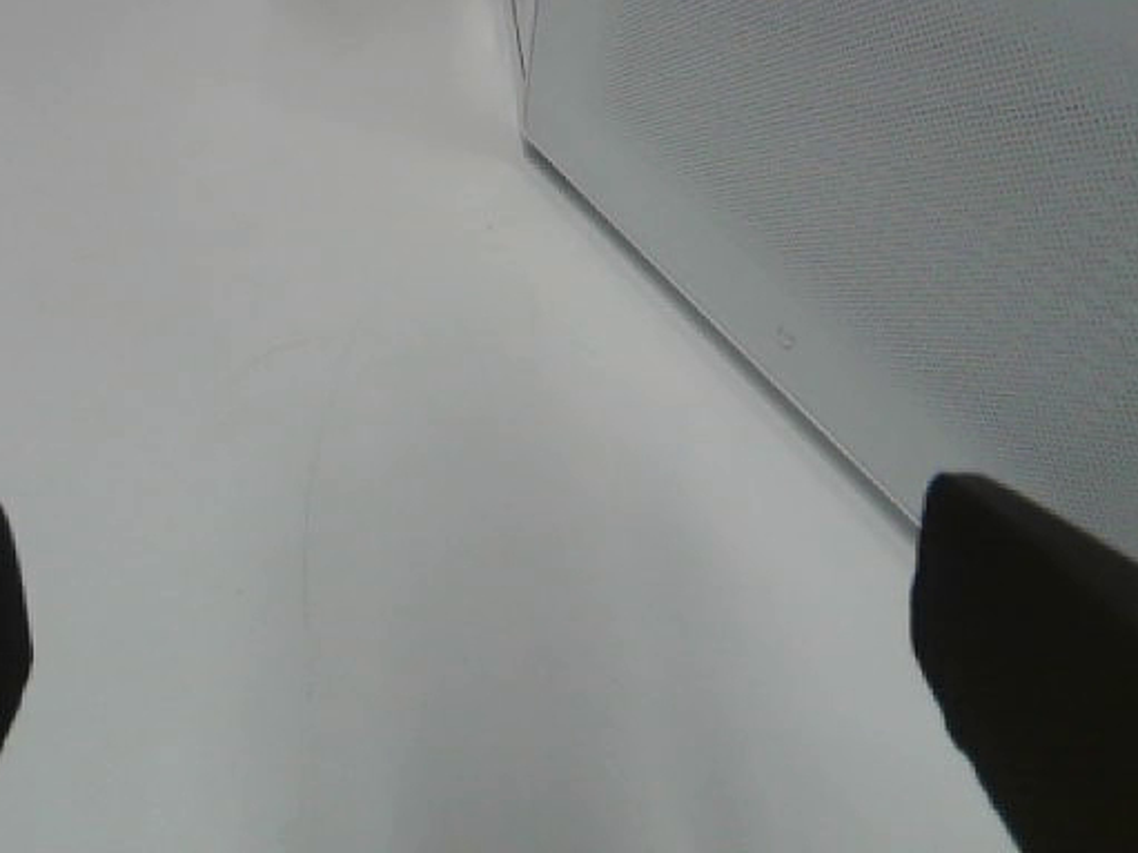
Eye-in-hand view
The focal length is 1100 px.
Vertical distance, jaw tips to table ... 25.5 centimeters
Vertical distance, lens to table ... 36.5 centimeters
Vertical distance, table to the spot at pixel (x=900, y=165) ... 13.9 centimeters
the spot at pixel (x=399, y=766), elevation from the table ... 0.0 centimeters
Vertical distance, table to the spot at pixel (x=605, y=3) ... 11.4 centimeters
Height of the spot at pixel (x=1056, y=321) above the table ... 12.9 centimeters
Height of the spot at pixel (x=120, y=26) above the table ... 0.0 centimeters
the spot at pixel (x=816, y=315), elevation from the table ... 6.1 centimeters
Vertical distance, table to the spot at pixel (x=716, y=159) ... 8.8 centimeters
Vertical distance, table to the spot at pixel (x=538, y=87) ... 4.5 centimeters
